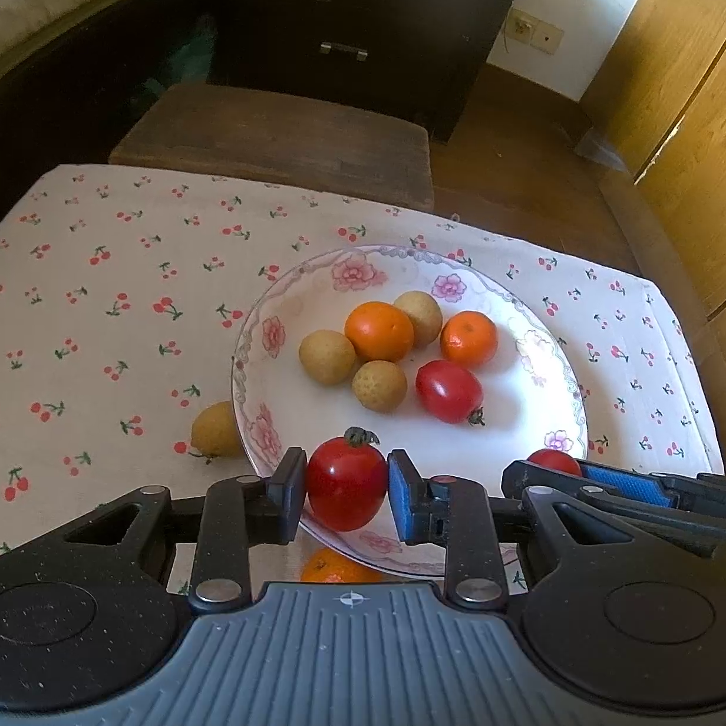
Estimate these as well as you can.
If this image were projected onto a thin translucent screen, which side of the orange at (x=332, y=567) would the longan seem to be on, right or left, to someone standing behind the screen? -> right
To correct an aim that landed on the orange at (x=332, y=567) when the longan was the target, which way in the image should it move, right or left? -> left
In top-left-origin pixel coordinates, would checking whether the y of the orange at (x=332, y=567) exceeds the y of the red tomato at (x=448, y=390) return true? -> yes
